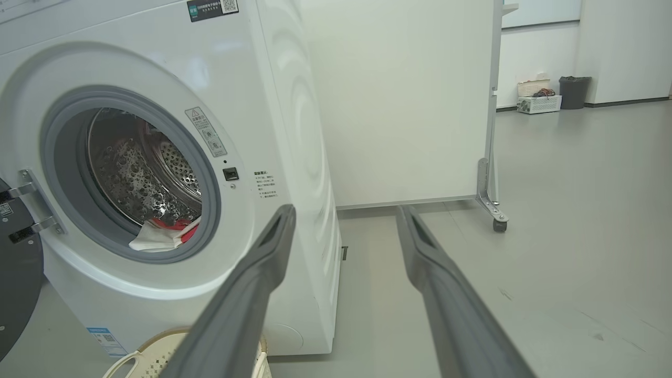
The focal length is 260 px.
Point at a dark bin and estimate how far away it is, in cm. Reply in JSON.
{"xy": [573, 92], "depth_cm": 225.2}
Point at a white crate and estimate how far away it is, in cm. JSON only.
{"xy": [536, 102], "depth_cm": 237.9}
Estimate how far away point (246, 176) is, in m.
0.42
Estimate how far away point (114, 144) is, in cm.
59.4
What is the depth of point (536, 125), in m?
2.12
